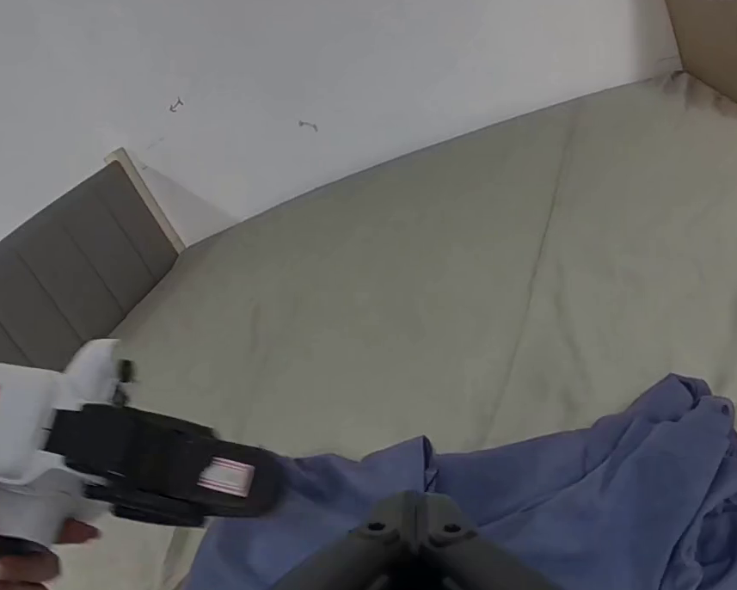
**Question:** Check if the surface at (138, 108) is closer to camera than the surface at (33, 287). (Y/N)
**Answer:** N

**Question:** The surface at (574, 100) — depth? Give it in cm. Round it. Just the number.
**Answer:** 101

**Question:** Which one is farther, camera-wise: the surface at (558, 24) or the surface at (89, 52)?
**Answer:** surface at (89, 52)

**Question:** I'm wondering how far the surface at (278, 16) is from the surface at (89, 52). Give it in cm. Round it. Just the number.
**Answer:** 64

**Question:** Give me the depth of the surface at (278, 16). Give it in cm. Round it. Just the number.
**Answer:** 109

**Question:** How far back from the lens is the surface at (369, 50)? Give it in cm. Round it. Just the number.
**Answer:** 110

